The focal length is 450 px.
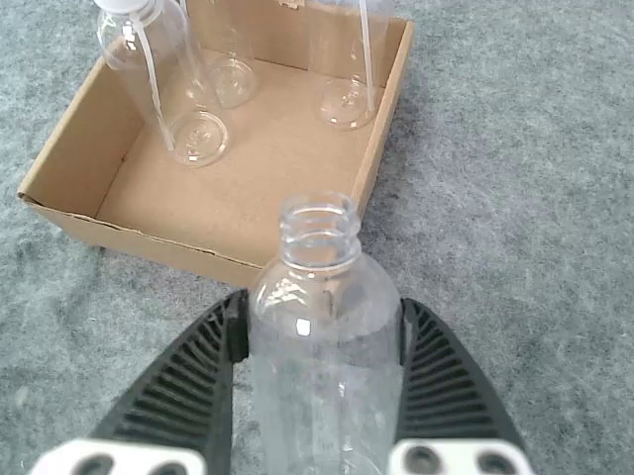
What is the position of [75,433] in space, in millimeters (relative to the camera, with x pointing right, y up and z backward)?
(-123, -96, -219)

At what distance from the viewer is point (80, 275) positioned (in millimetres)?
255

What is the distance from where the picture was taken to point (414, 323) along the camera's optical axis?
11.9cm

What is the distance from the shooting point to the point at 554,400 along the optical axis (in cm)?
22.2

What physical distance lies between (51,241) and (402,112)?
0.761 feet

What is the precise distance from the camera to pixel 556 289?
0.804ft

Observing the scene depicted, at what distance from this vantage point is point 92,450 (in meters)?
0.073

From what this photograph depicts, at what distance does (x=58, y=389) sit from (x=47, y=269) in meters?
0.069

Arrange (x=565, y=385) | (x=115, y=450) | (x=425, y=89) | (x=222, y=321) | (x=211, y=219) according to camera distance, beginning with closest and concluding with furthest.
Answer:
(x=115, y=450), (x=222, y=321), (x=565, y=385), (x=211, y=219), (x=425, y=89)

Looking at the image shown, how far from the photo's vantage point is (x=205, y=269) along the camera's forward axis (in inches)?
9.30

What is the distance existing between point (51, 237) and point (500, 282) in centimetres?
26.1

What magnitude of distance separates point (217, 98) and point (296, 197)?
0.092m

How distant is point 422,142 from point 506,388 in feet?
0.502

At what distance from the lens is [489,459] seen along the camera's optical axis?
0.075 metres

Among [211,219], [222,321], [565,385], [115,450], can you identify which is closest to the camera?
[115,450]

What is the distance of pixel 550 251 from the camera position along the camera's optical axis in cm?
25.4

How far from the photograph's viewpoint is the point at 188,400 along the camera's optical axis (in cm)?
9.1

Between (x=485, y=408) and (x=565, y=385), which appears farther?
(x=565, y=385)

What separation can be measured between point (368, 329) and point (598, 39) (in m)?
0.318

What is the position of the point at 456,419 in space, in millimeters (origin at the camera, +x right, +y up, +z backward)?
(25, -35, -86)

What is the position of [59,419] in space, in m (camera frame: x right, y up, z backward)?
(-0.133, -0.090, -0.223)

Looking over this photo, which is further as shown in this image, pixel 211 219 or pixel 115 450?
pixel 211 219

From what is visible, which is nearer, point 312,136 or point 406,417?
point 406,417
